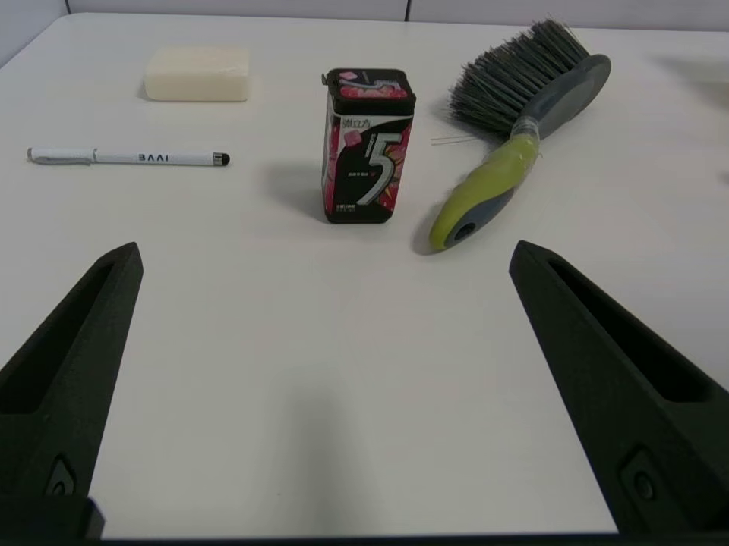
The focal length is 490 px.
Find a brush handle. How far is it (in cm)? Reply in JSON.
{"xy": [482, 194], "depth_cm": 27.7}
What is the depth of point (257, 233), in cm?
28.9
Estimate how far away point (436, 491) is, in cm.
17.9
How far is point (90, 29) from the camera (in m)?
0.546
